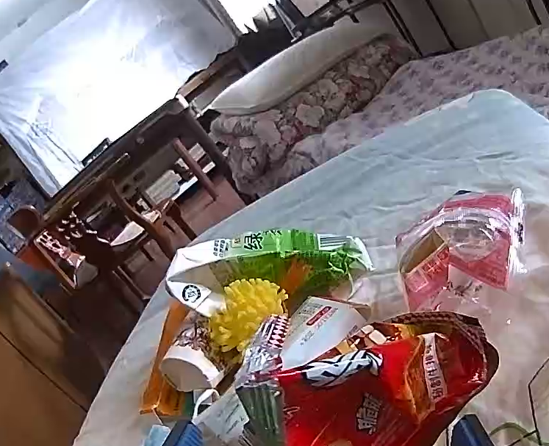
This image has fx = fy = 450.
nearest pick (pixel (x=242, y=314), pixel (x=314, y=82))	pixel (x=242, y=314)
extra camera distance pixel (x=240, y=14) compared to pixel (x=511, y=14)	6 feet
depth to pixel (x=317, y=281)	1 foot
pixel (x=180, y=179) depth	12 feet
